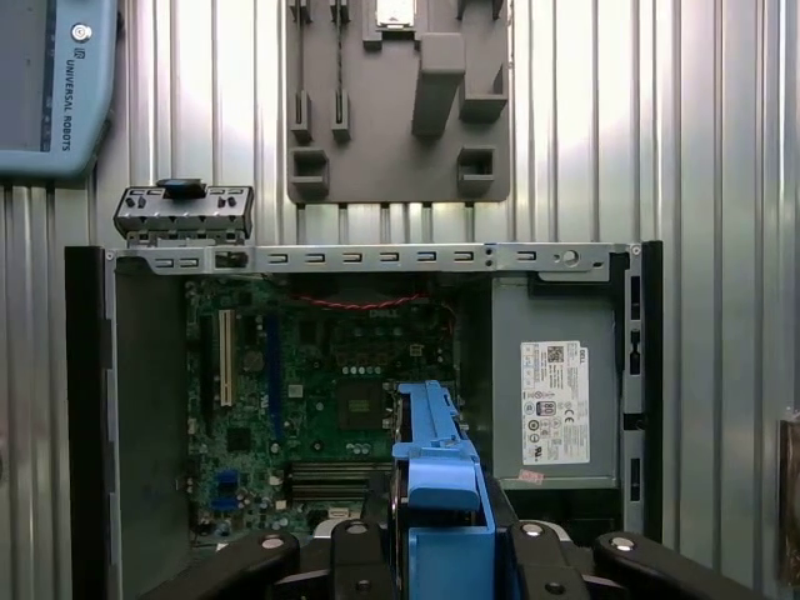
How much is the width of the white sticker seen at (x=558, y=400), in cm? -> Approximately 4.2 centimeters.
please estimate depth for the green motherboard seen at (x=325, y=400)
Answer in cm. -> The camera is 44.9 centimeters from the green motherboard seen at (x=325, y=400).
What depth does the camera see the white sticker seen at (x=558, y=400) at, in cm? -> The camera is 30.9 centimeters from the white sticker seen at (x=558, y=400).
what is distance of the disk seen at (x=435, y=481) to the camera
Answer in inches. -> Approximately 4.7 inches.
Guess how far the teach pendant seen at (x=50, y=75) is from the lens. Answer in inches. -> Looks like 16.9 inches.
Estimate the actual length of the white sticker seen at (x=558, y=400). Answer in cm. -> Maybe 7.7 centimeters.
